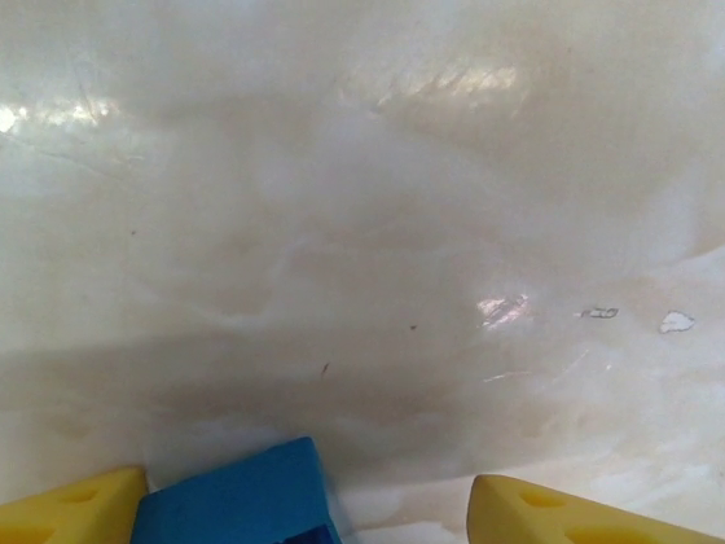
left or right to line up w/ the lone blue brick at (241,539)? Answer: Left.
